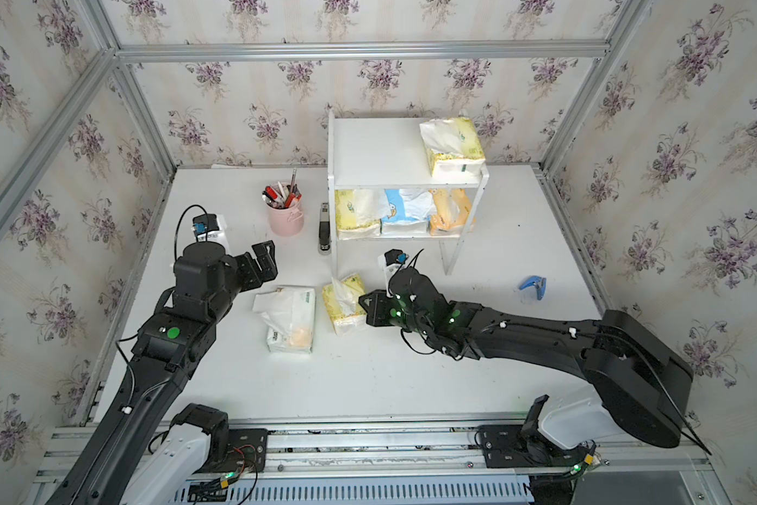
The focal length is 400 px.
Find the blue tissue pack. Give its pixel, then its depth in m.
(398, 222), 0.835 m
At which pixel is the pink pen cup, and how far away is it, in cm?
(285, 222), 100.9 cm
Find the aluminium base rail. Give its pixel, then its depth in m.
(326, 463), 0.734 m
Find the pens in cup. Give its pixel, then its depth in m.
(280, 197), 1.023 m
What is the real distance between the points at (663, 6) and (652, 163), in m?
0.330
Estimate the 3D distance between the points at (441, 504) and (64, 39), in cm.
114.1
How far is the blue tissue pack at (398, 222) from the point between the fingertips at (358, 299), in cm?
18.5
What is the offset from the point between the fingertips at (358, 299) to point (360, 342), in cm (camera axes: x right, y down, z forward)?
0.6, 10.2, 3.0
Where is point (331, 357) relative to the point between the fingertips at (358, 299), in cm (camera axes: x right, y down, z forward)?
-5.8, 12.8, 1.3
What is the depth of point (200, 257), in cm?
54.4
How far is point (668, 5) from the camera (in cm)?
83.0
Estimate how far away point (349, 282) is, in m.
0.884
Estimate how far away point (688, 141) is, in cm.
79.0
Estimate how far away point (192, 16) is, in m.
0.915
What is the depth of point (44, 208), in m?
0.764
